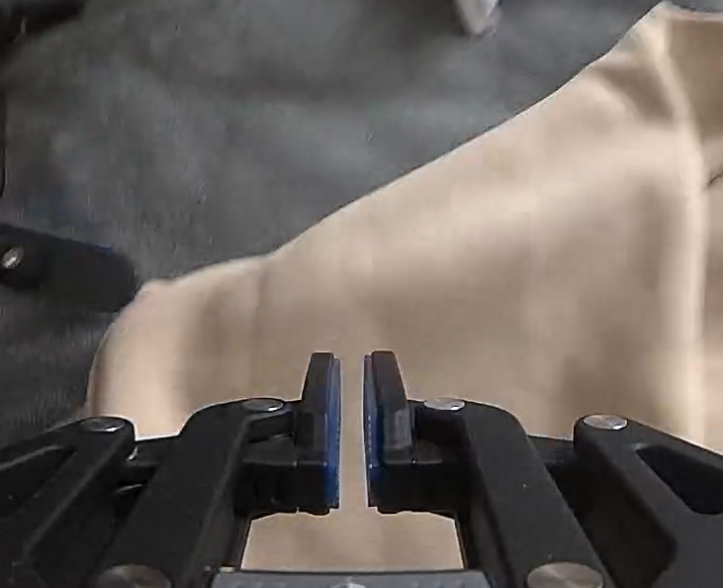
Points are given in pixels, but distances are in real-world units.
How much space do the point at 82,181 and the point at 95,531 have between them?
0.26 m

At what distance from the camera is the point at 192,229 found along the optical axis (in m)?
0.28

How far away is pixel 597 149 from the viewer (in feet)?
0.71

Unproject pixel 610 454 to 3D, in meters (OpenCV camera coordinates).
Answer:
(0.029, 0.020, 0.083)

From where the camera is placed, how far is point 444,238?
19.0 cm

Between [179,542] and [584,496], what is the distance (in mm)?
48

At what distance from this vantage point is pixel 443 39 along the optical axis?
0.29 metres

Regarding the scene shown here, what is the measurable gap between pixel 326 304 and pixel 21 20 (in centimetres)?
28.6

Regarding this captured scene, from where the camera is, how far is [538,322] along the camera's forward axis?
18.2 cm

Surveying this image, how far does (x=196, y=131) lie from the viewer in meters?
0.30

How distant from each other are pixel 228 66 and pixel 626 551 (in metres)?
0.29

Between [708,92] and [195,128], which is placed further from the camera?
[195,128]

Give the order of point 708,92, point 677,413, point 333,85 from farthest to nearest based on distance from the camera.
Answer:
point 333,85, point 708,92, point 677,413

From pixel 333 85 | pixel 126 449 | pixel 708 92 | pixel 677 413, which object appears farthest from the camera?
pixel 333 85

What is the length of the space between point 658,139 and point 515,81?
0.07 meters

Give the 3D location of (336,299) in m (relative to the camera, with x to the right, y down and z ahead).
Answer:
(-0.006, 0.001, 0.192)

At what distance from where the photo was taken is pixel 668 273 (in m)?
0.19

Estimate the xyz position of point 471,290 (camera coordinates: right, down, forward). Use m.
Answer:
(0.028, -0.001, 0.186)

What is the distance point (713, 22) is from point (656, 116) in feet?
0.17

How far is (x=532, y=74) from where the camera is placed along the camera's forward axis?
0.27m

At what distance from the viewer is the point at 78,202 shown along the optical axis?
0.31 meters

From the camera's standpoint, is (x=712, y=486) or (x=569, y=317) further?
(x=569, y=317)

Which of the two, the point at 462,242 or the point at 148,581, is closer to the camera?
the point at 148,581
